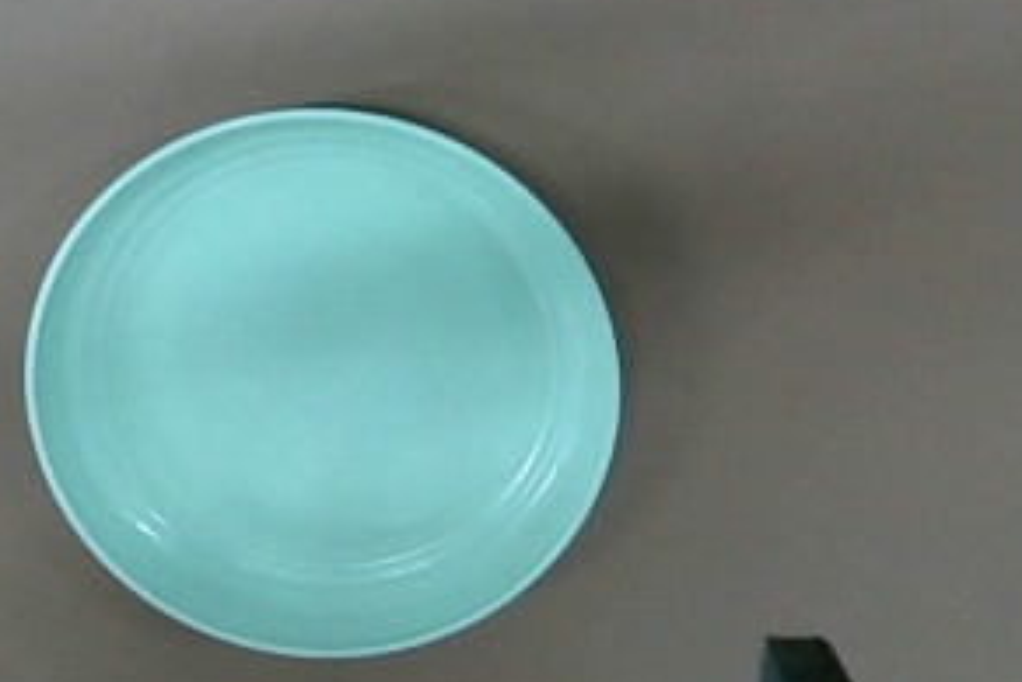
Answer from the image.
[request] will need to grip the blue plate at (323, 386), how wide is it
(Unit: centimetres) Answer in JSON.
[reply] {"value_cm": 19.7}
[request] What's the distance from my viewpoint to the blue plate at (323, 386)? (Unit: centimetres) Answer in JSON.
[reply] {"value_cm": 47.2}
